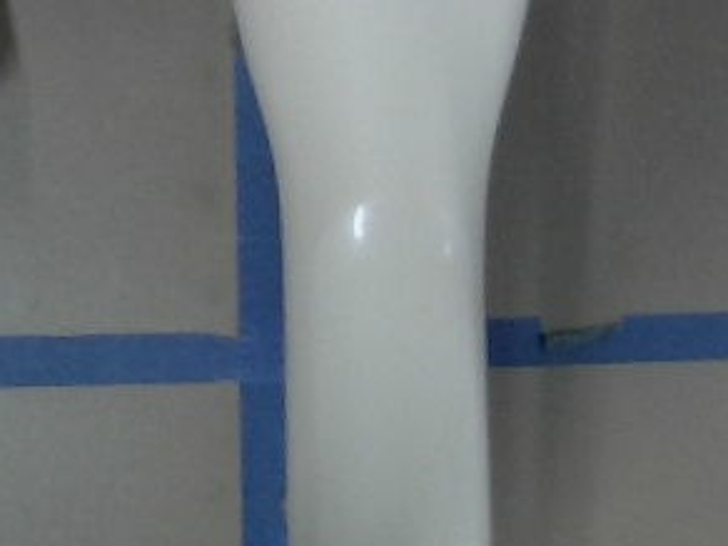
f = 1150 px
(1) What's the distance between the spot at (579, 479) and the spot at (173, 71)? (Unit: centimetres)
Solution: approx. 11.4 cm
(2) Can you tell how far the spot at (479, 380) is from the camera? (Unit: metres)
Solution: approx. 0.133 m
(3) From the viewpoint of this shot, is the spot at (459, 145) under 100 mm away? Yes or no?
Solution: no
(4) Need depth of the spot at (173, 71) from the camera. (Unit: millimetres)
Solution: approx. 203 mm
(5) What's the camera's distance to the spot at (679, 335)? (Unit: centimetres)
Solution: approx. 23.2 cm
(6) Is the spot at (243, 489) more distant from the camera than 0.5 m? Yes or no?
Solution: no
